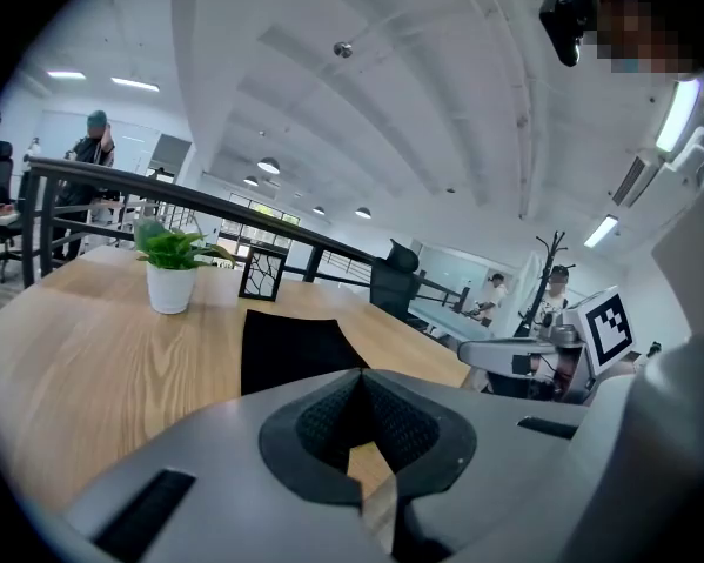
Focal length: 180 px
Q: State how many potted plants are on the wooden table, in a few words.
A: One potted plant
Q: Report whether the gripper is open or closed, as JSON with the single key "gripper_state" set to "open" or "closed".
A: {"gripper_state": "closed"}
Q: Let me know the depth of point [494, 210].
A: 3.66 metres
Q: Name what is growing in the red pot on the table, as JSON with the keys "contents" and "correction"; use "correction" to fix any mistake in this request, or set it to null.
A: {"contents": "a green leafy plant", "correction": "The pot is white, not red."}
